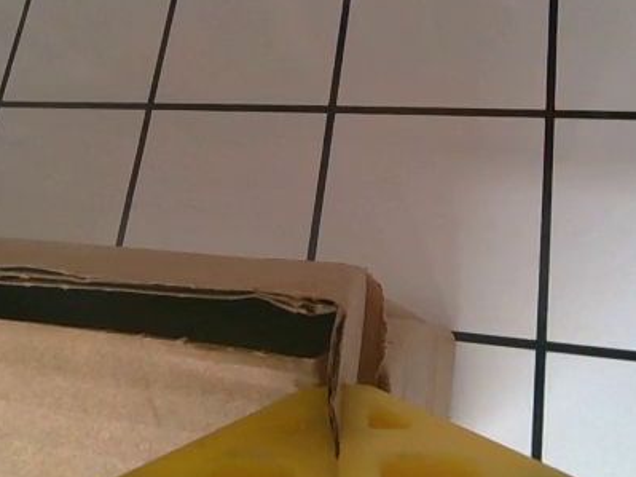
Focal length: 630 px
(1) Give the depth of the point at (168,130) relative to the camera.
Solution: The point at (168,130) lies at roughly 32.3 centimetres from the camera.
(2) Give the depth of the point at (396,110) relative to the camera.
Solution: The point at (396,110) lies at roughly 29.2 centimetres from the camera.
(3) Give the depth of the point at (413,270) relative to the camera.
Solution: The point at (413,270) lies at roughly 27.3 centimetres from the camera.
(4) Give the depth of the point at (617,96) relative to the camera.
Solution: The point at (617,96) lies at roughly 26.7 centimetres from the camera.
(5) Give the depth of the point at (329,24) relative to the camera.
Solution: The point at (329,24) lies at roughly 31.2 centimetres from the camera.
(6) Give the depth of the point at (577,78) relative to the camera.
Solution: The point at (577,78) lies at roughly 27.3 centimetres from the camera.
